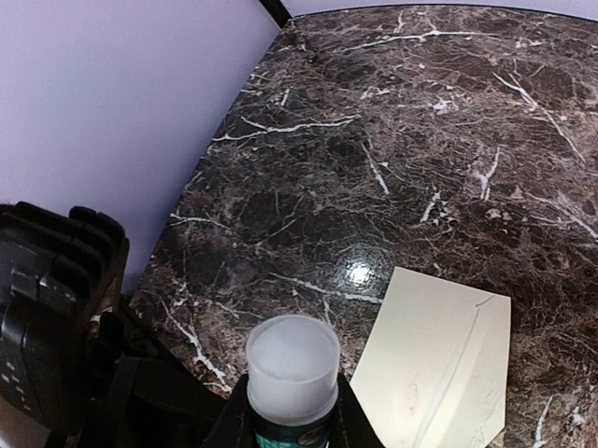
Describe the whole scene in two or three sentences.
A black gripper holds an object with a translucent white cap and a teal-green body over a dark brown surface with white veins. A pale, flat, paper-like piece with a crease lies on the surface nearby. A plain, light lavender-grey area fills the upper left.
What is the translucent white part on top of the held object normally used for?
It is a cap, normally used to cover and close the end of a container or tube.
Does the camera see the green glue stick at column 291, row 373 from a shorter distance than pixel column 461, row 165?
Yes.
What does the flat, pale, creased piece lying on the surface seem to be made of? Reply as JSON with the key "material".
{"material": "paper or thin card"}
